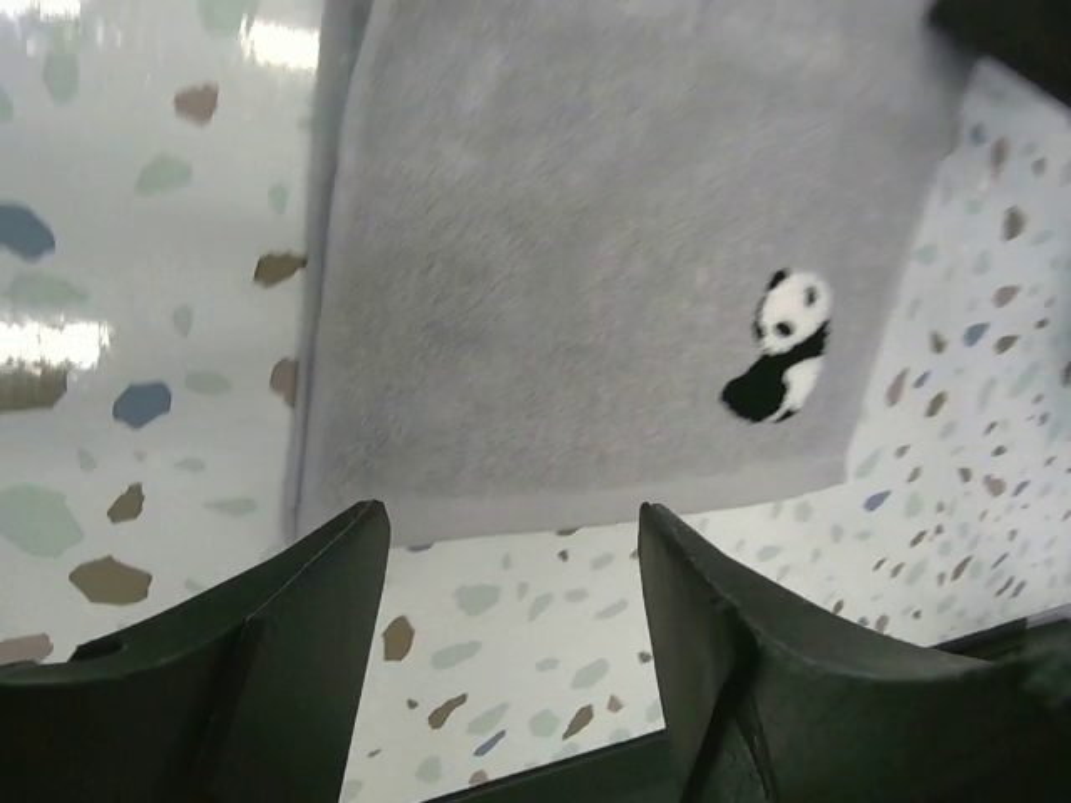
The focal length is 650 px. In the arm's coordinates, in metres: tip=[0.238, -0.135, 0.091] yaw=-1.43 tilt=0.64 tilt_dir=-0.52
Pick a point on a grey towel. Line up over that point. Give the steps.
Grey towel: at (623, 218)
Where the gripper would land: (416, 402)
Gap right in the picture ≈ 0.077 m
Gap up in the picture ≈ 0.058 m
Picture right, in the arm's axes = (cos(yaw), sin(yaw)) = (cos(-1.43), sin(-1.43)) = (0.140, -0.990)
Picture up, in the arm's axes = (-sin(yaw), cos(yaw)) = (0.990, 0.140)
Move = gap right × picture right + gap up × picture up = 0.077 × (0.140, -0.990) + 0.058 × (0.990, 0.140) = (0.068, -0.068) m
New position = tip + move = (0.238, -0.135) + (0.068, -0.068) = (0.306, -0.203) m
Length of the move = √(0.068² + (-0.068)²) = 0.096 m
Lined up before moving (within 0.02 m)? 0.096 ≥ 0.02, so no
